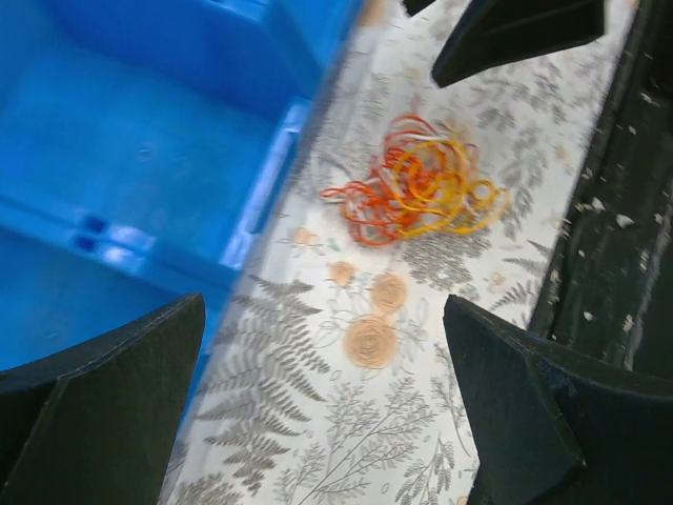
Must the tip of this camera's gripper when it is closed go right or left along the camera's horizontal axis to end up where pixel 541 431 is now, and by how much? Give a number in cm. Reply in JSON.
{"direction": "right", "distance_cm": 4.5}

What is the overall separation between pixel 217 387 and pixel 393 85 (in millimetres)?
283

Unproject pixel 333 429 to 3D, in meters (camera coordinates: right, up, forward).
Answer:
(0.004, -0.129, 0.306)

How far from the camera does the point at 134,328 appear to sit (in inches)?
4.18

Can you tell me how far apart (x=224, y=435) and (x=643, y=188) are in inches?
16.06

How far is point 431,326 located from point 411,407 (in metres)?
0.064

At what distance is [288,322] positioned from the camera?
31.5 centimetres

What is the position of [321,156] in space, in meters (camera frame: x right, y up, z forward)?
(-0.006, 0.082, 0.337)

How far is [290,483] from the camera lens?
29.8 cm

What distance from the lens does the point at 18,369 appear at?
0.080 m

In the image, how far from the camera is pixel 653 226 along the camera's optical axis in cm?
35.7

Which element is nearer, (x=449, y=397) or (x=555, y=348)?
(x=555, y=348)

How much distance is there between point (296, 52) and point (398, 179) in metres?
0.113

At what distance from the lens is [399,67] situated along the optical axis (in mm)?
355

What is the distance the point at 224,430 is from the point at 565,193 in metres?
0.337

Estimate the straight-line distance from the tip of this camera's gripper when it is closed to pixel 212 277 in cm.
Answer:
11.6

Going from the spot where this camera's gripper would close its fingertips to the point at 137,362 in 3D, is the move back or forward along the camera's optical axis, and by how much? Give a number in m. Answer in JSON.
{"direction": "back", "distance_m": 0.051}

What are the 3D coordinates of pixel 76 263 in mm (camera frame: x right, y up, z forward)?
(-188, -5, 305)

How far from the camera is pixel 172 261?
21.6cm

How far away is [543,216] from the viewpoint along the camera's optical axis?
0.347 m

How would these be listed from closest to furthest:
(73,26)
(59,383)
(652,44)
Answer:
(59,383) → (73,26) → (652,44)

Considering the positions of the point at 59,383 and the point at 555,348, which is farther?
the point at 555,348

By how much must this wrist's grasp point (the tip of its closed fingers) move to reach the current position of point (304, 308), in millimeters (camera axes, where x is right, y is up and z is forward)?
(-17, -22, 168)

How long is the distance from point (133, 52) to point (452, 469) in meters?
0.401

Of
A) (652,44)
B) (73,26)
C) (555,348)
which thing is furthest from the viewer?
(652,44)

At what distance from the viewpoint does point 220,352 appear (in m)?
0.307

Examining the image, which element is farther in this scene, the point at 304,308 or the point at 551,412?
the point at 304,308
